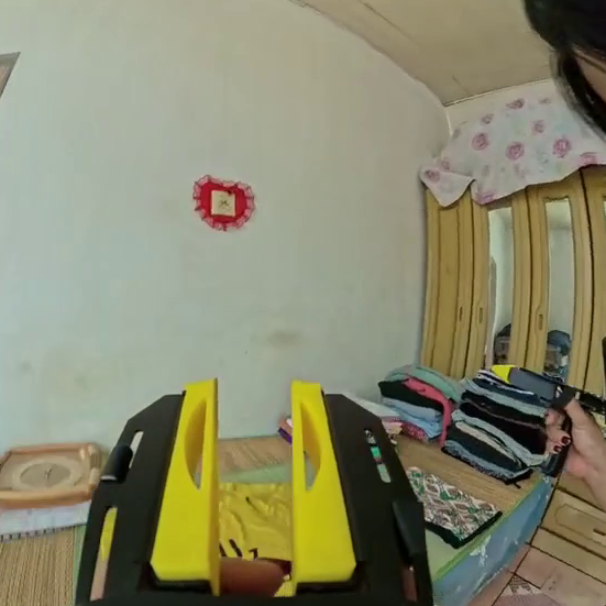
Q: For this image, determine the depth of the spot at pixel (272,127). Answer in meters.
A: Approx. 1.871 m.
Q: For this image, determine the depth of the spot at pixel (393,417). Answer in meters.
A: Approx. 1.531 m.
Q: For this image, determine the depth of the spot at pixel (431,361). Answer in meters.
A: Approx. 2.560 m.
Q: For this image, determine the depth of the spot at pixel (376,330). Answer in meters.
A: Approx. 2.351 m.
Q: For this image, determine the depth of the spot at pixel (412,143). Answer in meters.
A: Approx. 2.716 m.
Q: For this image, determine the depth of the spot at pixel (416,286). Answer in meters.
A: Approx. 2.645 m.
